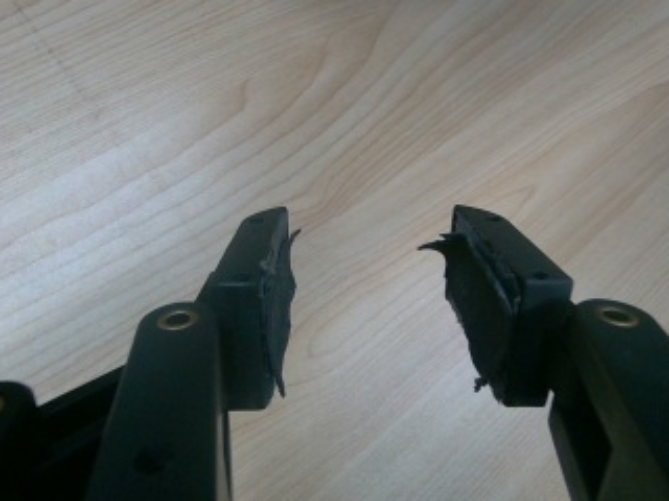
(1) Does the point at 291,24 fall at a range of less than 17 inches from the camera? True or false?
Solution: True
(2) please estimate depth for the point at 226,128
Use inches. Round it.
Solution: 9 inches
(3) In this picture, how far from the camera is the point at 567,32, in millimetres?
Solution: 286 millimetres
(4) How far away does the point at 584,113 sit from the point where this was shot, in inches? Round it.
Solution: 11 inches
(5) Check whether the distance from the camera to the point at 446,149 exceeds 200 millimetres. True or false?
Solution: True
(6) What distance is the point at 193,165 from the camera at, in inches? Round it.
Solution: 9 inches
